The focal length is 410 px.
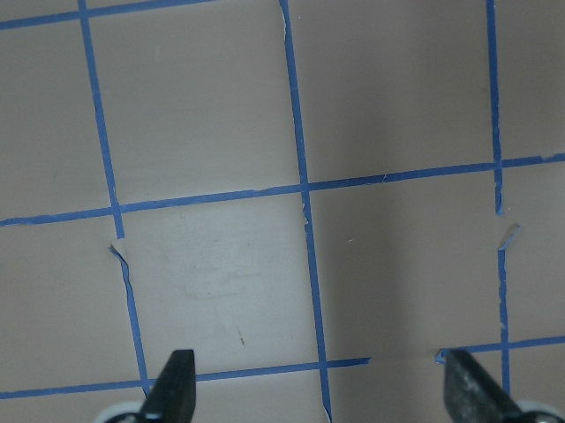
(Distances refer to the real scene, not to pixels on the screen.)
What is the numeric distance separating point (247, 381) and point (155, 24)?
1.524 ft

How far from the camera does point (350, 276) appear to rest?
51.2cm

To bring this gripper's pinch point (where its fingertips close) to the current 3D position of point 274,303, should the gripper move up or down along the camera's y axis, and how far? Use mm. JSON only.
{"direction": "down", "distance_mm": 57}

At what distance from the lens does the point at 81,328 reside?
1.711 ft

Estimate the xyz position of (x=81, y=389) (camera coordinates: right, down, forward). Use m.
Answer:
(-0.261, 0.226, 0.524)

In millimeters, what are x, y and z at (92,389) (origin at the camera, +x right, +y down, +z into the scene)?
(-247, 227, 524)

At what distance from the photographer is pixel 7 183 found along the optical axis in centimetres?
52.0

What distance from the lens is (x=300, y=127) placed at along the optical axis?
0.509 meters

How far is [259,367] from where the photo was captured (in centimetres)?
51.8

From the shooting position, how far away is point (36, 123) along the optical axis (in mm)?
518

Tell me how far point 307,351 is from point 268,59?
0.369 metres

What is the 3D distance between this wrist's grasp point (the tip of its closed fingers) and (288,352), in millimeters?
375

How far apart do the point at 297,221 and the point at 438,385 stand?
0.271 m

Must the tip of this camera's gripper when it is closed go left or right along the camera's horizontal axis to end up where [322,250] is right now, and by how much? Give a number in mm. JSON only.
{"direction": "right", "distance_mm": 35}

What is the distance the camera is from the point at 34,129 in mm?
518

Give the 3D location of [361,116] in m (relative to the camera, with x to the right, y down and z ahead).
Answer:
(0.095, -0.120, 0.508)

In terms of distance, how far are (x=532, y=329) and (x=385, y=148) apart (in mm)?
290

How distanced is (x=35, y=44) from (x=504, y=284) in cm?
66.1

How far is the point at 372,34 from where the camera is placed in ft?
1.659

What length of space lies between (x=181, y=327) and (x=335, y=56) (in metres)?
0.391

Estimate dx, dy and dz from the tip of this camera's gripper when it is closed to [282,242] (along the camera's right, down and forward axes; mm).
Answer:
(-16, -20, 353)

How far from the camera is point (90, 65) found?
0.515 meters
